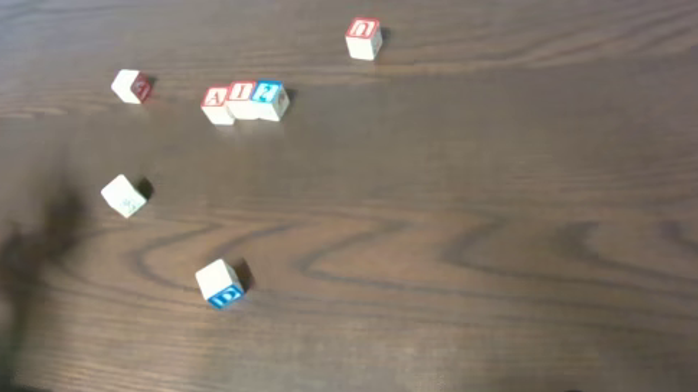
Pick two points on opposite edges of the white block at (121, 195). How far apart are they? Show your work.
True span ≈ 4.0 cm
Endpoints: (110, 183), (136, 211)
Span in pixels = √((136 - 110)² + (211 - 183)²) = 38 px
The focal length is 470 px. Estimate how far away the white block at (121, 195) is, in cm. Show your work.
Depth = focal length · true span / span in pixels = 470 · 4.0 / 38 = 49.5 cm
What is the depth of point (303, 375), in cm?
40.8
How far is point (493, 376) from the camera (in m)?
0.366
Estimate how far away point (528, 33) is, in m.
0.493
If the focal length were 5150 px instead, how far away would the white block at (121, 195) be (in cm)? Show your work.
Depth = focal length · true span / span in pixels = 5150 · 4.0 / 38 = 542.1 cm
